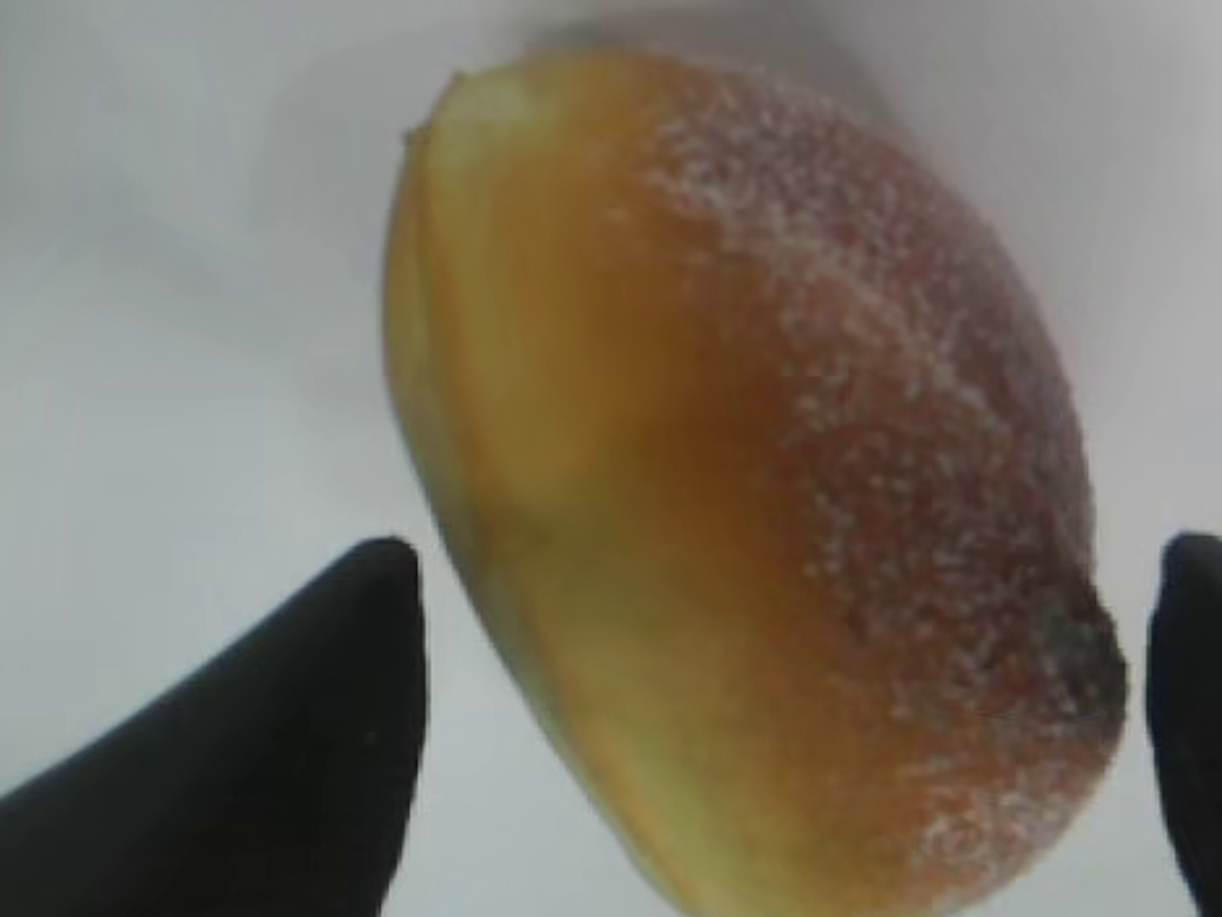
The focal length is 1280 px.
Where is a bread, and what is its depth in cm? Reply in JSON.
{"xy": [732, 401], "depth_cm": 10.0}
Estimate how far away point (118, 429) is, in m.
0.157
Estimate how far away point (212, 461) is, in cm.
16.2
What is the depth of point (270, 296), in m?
0.150
